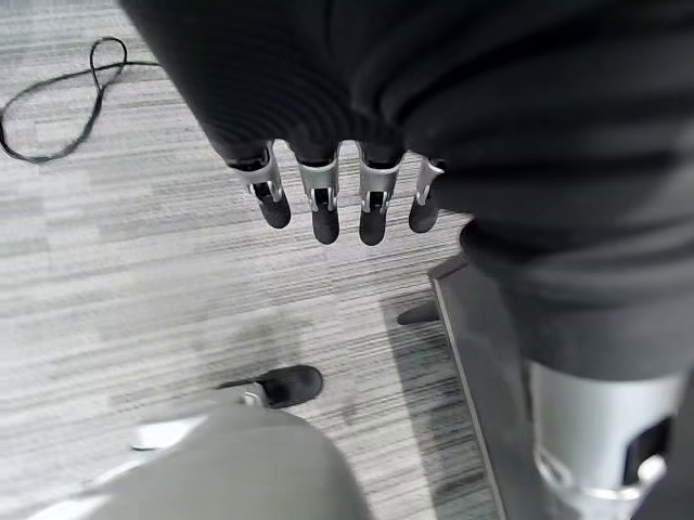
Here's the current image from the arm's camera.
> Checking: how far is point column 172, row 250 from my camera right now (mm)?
592 mm.
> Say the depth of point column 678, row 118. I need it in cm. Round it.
4 cm.
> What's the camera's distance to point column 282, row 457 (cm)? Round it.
18 cm.
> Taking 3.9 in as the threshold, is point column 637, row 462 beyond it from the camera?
Nope.
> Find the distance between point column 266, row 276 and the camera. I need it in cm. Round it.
61 cm.
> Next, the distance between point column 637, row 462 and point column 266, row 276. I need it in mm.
586 mm.
